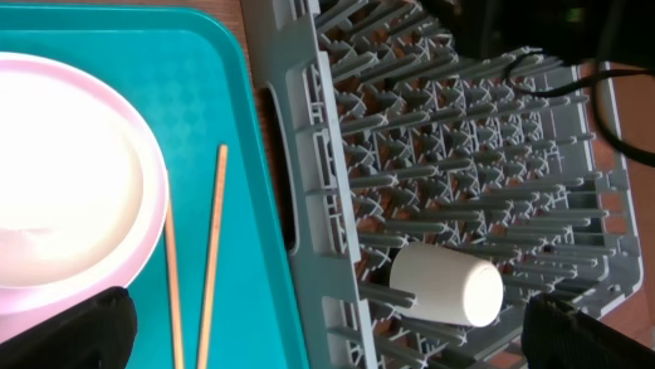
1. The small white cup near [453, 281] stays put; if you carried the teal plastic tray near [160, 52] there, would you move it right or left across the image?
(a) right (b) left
a
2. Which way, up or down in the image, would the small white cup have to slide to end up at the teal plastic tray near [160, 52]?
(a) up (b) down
a
